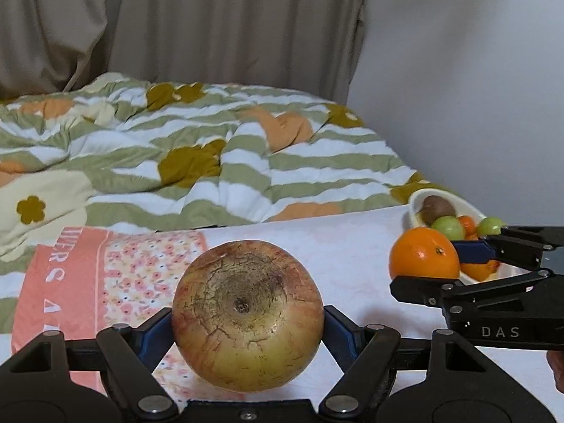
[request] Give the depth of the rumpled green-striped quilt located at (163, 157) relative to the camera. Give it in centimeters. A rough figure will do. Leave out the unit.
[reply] 74
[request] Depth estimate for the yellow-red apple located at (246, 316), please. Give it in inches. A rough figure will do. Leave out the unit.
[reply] 5
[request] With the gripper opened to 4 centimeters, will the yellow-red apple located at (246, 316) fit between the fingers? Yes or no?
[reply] no
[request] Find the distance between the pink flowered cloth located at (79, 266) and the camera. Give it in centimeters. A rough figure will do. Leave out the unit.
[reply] 28
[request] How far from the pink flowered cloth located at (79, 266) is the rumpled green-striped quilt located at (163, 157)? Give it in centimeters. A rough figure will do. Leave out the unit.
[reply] 51
